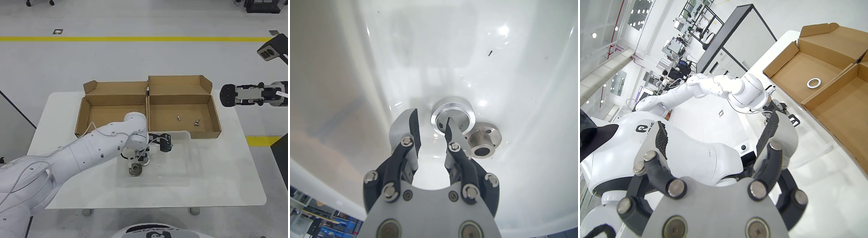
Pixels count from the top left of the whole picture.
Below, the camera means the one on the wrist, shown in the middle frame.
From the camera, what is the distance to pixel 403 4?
75 millimetres

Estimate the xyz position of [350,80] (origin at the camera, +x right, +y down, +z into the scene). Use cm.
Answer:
(-7.7, -3.8, 10.0)

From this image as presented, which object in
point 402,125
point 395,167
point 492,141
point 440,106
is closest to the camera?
point 395,167

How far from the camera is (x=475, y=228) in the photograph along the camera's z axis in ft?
0.15

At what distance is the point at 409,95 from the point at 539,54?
0.13 metres

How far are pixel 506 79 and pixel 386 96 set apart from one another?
12.7 cm

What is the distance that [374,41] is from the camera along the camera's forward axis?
3.60 inches

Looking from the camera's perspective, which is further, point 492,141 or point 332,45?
point 492,141

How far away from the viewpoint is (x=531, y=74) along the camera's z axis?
0.311ft

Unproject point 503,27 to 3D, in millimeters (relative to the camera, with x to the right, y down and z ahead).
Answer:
(57, -72, 77)

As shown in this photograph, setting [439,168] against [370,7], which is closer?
[370,7]

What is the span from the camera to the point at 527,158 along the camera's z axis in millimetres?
169

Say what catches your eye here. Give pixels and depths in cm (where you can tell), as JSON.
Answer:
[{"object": "silver ring", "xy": [457, 107]}, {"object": "tray", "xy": [346, 90], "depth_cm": 9.7}, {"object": "flanged bushing", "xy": [487, 137], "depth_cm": 12.9}]

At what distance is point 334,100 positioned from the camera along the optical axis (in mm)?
87

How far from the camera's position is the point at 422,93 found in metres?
0.12

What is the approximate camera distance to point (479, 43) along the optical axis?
0.09 meters

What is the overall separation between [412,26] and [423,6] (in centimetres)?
1.6

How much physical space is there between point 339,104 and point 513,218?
232mm
